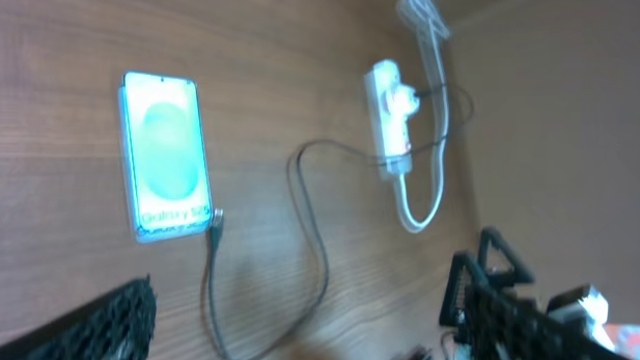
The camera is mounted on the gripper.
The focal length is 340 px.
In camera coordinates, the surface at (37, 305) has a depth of 24 cm.
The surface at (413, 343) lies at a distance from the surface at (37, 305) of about 54 cm.
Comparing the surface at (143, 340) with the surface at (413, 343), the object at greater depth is the surface at (413, 343).
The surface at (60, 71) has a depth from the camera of 27 cm.
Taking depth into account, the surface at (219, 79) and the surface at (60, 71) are 15 cm apart.
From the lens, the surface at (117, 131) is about 29 cm away.
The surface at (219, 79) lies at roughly 38 cm from the camera.
